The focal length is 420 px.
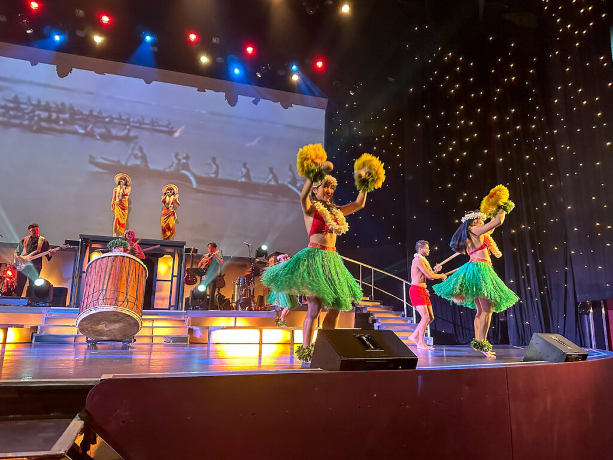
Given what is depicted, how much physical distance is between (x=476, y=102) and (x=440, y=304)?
160 inches

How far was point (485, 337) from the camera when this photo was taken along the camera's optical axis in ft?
14.5

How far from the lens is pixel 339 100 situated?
1163 cm

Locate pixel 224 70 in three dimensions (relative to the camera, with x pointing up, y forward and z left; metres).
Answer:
(4.04, 10.53, 2.07)

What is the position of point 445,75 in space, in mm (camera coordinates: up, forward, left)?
(3280, 8812, -2950)

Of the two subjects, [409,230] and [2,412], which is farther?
[409,230]

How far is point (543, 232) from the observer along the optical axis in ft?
22.6

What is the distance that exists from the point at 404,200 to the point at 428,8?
422 cm

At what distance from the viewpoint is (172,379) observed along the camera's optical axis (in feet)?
6.00

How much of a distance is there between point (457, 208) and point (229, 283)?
20.0ft

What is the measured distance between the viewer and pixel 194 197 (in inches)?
409

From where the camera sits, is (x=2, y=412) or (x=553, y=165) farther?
(x=553, y=165)

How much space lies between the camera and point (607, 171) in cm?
569

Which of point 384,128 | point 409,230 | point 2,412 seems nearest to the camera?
point 2,412

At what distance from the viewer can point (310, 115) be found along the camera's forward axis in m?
11.5

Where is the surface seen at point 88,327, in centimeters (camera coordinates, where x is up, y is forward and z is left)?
(-111, 472, 248)

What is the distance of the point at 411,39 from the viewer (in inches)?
382

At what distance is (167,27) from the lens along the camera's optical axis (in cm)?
927

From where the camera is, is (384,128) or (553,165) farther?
(384,128)

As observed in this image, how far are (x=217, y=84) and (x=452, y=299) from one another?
856cm

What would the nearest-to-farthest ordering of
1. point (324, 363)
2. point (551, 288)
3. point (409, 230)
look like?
point (324, 363) → point (551, 288) → point (409, 230)

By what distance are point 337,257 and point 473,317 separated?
18.1 ft

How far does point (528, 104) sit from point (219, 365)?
7.20 metres
